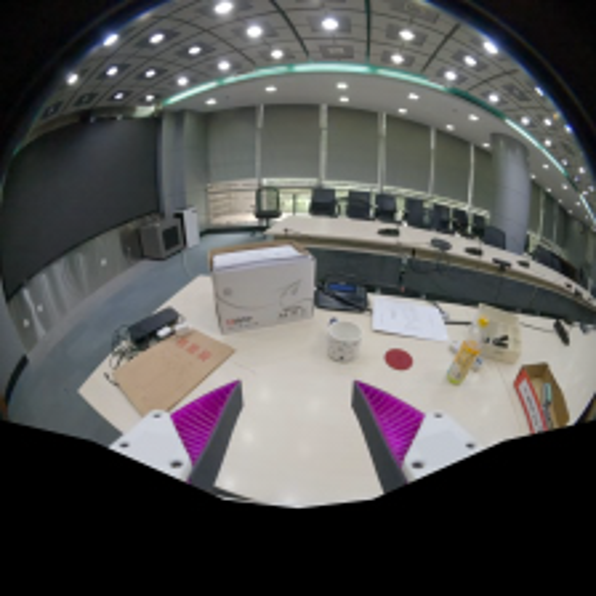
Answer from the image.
Operator: What's the z-distance of the white table at (294, 400) from the camera?
Robot: around 51.2 cm
Operator: Is point (333, 192) farther from the camera than the white box at (262, 283), or is it the other way around?
Robot: point (333, 192)
Operator: What's the depth to point (448, 254)?
Robot: around 168.8 cm
Operator: How far do you reckon the white table at (294, 400) is from point (333, 192)?
Robot: around 482.0 cm
